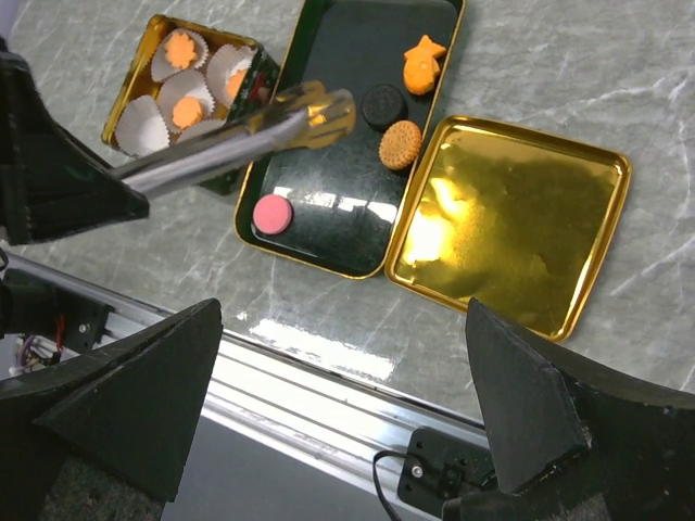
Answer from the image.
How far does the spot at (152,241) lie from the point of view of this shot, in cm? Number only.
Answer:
53.4
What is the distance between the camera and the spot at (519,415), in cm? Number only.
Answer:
9.8
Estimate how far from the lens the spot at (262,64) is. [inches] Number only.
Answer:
18.1
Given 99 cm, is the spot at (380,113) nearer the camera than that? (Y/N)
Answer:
Y
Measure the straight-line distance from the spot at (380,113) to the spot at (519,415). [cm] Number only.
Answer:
38.6
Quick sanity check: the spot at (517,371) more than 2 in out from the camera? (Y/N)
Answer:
Y
